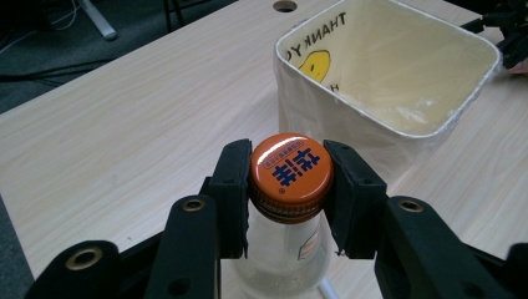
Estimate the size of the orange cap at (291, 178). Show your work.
Actual size ≈ 3.2 cm
Endpoints: (291, 133), (291, 222)
Apparent size = 222 − 133 = 89 px
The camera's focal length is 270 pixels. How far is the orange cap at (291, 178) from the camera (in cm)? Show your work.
Depth = focal length × actual size / apparent size = 270 × 3.2 / 89 = 9.7 cm
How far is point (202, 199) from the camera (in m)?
0.07
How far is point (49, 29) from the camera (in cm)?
137.9
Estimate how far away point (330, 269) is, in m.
0.27
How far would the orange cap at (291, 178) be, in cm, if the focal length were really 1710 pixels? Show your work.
Depth = focal length × actual size / apparent size = 1710 × 3.2 / 89 = 61.5 cm
